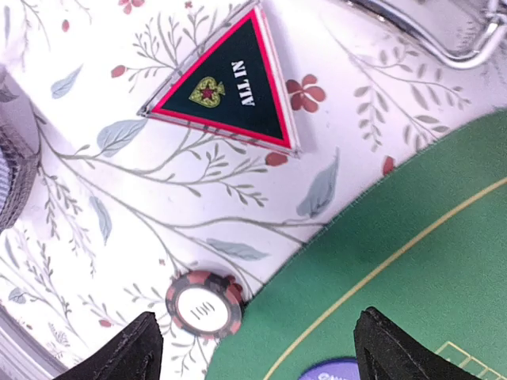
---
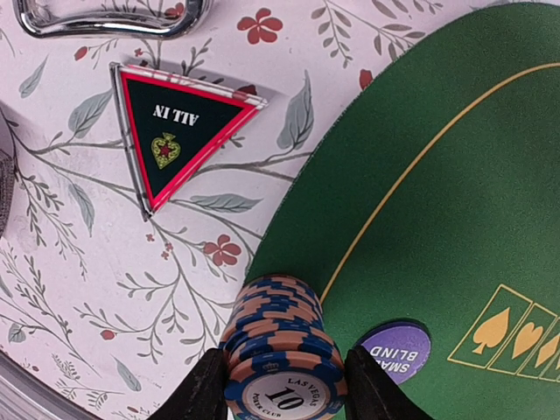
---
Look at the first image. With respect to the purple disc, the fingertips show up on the left side of the frame.
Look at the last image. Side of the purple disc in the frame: right.
